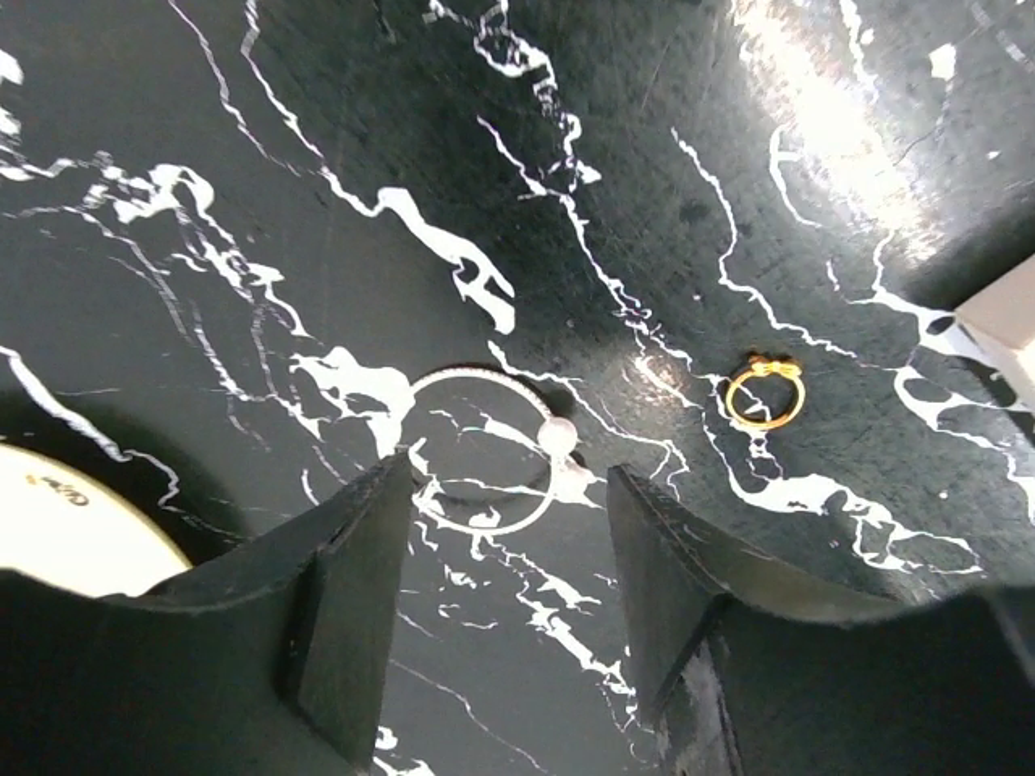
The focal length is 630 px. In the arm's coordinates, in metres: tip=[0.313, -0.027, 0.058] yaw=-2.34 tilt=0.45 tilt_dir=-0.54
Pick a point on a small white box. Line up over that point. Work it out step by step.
Small white box: at (996, 316)
Spot straight below the gripper: (531, 392)
Gap right in the image ≈ 0.116 m
Gap up in the image ≈ 0.034 m
Image right, in the arm's axes = (cos(yaw), sin(yaw)) = (cos(-2.34), sin(-2.34)) = (-0.696, -0.718)
Image up, in the arm's axes = (-sin(yaw), cos(yaw)) = (0.718, -0.696)
Move = gap right · image right + gap up · image up = 0.116 · (-0.696, -0.718) + 0.034 · (0.718, -0.696) = (-0.056, -0.107) m
Target = tip + move = (0.313, -0.027) + (-0.056, -0.107) = (0.257, -0.134) m
Length of the move = √((-0.056)² + (-0.107)²) = 0.121 m
Lined up before the move (within 0.02 m)? 0.121 ≥ 0.02, so no
